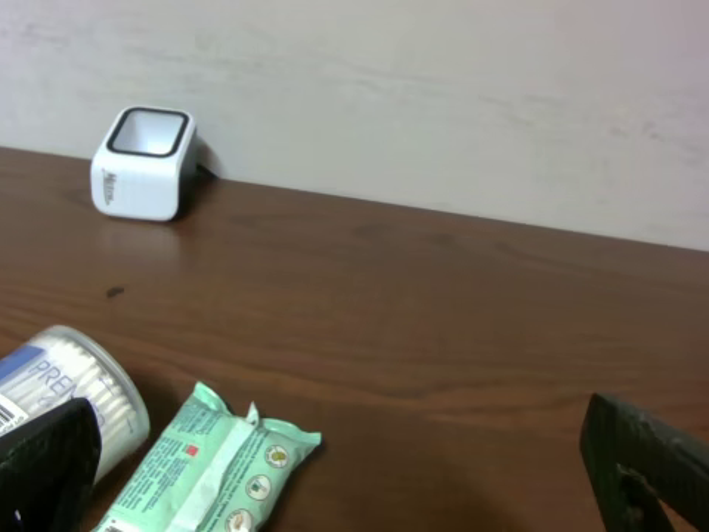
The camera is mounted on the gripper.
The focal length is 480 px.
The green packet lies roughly 164 mm from the fingertips.
